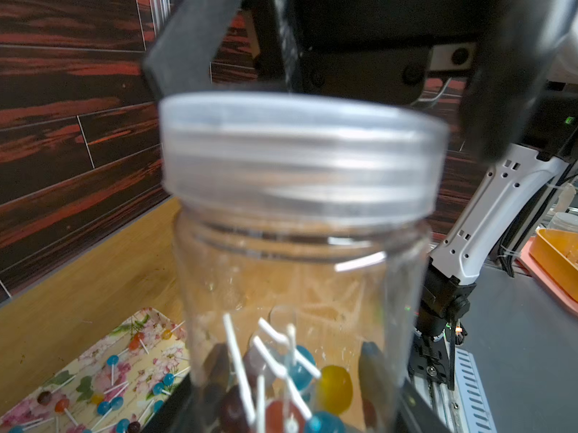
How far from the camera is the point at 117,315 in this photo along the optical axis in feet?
1.441

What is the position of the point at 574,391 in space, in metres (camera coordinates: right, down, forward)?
(0.479, 0.276, 0.400)

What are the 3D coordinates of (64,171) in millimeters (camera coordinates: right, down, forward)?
(-460, -86, 500)

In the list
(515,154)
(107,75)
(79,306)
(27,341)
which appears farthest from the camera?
(107,75)

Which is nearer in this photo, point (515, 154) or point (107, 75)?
point (515, 154)

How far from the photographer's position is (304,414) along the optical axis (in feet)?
0.196

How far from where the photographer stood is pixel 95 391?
1.110 ft

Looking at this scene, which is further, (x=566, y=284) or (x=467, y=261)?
(x=566, y=284)

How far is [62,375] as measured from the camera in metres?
0.350

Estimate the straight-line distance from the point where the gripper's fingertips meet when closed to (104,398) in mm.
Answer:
395

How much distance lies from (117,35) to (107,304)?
0.542 meters

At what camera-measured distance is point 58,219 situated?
19.89 inches

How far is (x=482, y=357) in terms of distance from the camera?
17.20 inches

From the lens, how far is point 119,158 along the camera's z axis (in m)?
0.610

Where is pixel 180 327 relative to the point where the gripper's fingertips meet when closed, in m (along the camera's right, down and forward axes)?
(-0.192, 0.133, 0.333)

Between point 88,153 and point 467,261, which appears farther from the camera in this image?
point 88,153

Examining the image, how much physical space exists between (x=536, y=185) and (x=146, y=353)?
59.9 centimetres

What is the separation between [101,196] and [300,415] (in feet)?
2.290

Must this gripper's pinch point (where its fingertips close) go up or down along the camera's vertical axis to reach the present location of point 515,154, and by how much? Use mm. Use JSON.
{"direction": "up", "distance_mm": 127}

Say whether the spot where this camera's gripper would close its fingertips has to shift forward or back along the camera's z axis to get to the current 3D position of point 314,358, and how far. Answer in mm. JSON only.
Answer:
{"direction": "back", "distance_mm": 39}

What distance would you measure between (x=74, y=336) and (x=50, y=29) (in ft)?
1.645

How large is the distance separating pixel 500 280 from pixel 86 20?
1.071m

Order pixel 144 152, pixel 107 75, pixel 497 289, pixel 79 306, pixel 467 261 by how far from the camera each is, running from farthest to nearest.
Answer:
pixel 144 152 > pixel 497 289 > pixel 107 75 > pixel 79 306 > pixel 467 261

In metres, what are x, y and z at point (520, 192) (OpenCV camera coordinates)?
(0.297, -0.029, 0.311)

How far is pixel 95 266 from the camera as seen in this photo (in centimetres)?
52.7

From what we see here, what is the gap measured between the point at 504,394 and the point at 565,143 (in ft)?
1.205

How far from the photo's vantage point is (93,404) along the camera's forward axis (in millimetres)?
327
